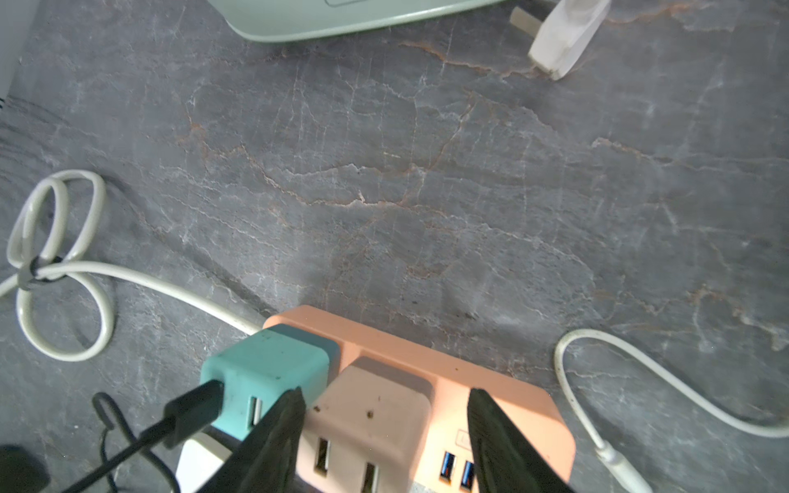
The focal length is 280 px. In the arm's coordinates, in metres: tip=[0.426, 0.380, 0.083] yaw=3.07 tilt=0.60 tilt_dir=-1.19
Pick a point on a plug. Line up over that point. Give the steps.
Plug: at (365, 423)
Spot straight below the gripper: (404, 377)
Gap right in the picture ≈ -0.006 m
Gap up in the picture ≈ -0.004 m
Picture right, in the arm's axes = (cos(yaw), sin(yaw)) = (cos(3.07), sin(3.07)) = (-0.997, 0.072)
Picture up, in the arm's axes = (-sin(yaw), cos(yaw)) = (-0.072, -0.997)
Move = gap right × picture right + gap up × picture up = -0.006 × (-0.997, 0.072) + (-0.004) × (-0.072, -0.997) = (0.006, 0.004) m
Goal = tip + move = (0.426, 0.380) + (0.006, 0.004) = (0.432, 0.384) m
Distance to move = √(0.006² + 0.004²) = 0.007 m
Lined up already (within 0.02 m)? 0.007 < 0.02, so yes
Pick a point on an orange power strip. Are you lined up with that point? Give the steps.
Orange power strip: at (453, 375)
Spot straight below the gripper: (404, 377)
Gap right in the picture ≈ 0.020 m
Gap up in the picture ≈ -0.002 m
Picture right, in the arm's axes = (cos(yaw), sin(yaw)) = (cos(3.07), sin(3.07)) = (-0.997, 0.072)
Picture up, in the arm's axes = (-sin(yaw), cos(yaw)) = (-0.072, -0.997)
Move = gap right × picture right + gap up × picture up = 0.020 × (-0.997, 0.072) + (-0.002) × (-0.072, -0.997) = (-0.020, 0.003) m
Goal = tip + move = (0.426, 0.380) + (-0.020, 0.003) = (0.406, 0.383) m
Distance to move = √((-0.020)² + 0.003²) = 0.02022 m
Lined up (within 0.02 m)? 0.02022 ≥ 0.02, so no
